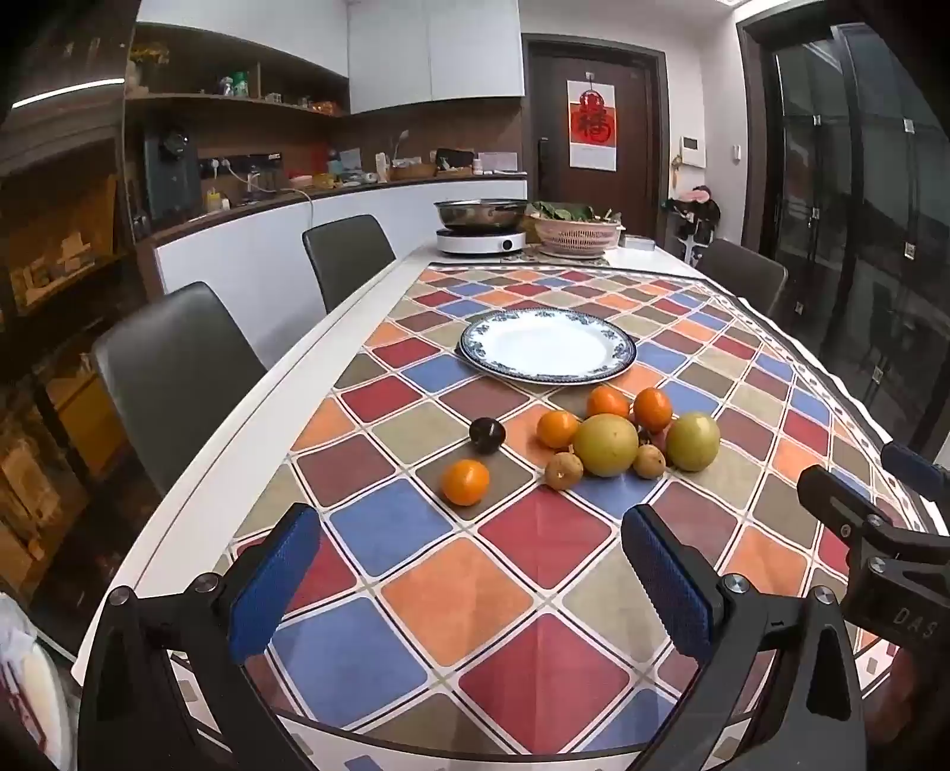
<question>The small brown round fruit at (565, 470) doesn't move. Which direction in the frame, up or down, does the metal pot at (490, 215) have to travel to reach it? Return JSON.</question>
<answer>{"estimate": "down"}</answer>
<question>With respect to the picture, does the blue-rimmed white plate at (552, 346) head down or up to reach the small brown round fruit at (565, 470)? Return JSON.</question>
<answer>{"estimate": "down"}</answer>
<question>Seen from the camera, does the metal pot at (490, 215) appear farther or closer than the blue-rimmed white plate at (552, 346)? Return JSON.</question>
<answer>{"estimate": "farther"}</answer>
